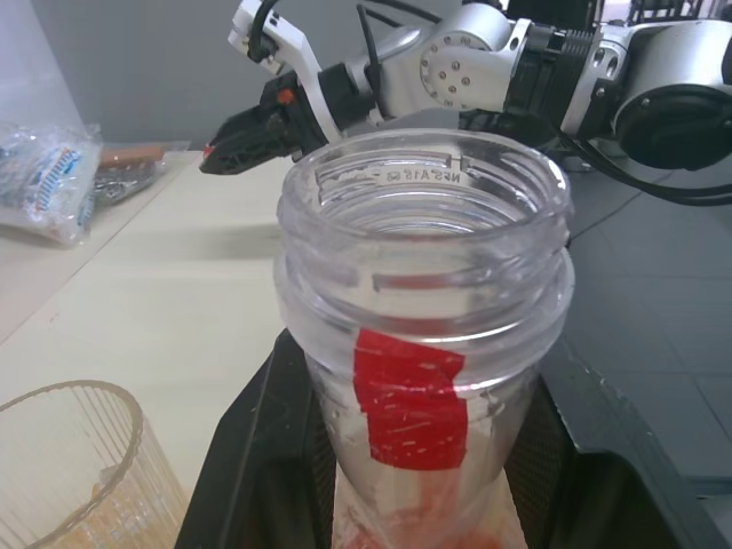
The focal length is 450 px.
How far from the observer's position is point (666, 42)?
0.855 ft

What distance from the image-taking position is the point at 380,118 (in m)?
0.353

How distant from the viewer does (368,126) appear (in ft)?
1.184

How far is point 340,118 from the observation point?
0.345 metres

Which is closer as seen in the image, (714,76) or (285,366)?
(285,366)

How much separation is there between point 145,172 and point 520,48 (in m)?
0.471

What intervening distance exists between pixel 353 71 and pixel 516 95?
0.389 ft

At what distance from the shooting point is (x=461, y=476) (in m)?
0.064

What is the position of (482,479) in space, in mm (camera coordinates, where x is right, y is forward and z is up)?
(18, 68, -31)

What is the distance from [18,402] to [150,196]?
43.6 centimetres

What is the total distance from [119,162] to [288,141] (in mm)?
339

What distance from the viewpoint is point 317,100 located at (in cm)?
33.7

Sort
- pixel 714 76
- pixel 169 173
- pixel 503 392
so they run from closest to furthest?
pixel 503 392
pixel 714 76
pixel 169 173

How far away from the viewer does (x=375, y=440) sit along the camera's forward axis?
6.1 cm

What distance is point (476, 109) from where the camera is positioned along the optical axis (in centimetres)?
32.9

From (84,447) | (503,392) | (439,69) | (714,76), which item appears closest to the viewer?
(503,392)

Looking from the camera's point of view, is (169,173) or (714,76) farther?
(169,173)

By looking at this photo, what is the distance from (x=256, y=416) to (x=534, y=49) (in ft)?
0.990

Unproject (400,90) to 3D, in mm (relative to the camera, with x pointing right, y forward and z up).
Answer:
(26, 334, 137)

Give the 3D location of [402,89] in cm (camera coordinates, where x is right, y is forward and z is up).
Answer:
(2.7, 33.3, 13.7)

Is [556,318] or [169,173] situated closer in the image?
[556,318]

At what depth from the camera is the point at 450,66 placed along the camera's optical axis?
0.304 m

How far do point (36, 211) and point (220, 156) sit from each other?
216 mm
